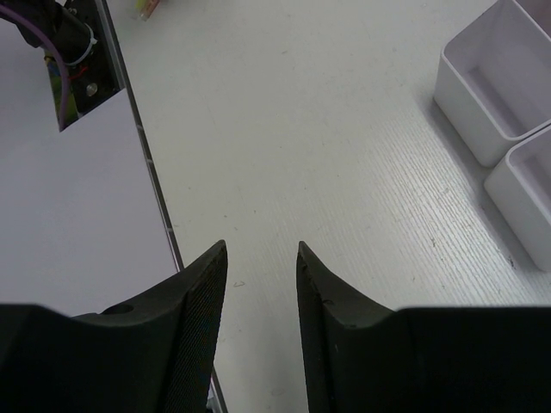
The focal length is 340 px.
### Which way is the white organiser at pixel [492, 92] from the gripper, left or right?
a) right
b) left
a

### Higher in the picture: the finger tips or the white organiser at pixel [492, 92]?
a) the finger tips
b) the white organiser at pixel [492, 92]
b

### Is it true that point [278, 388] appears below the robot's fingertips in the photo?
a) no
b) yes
b

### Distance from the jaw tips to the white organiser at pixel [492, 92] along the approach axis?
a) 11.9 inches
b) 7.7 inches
b

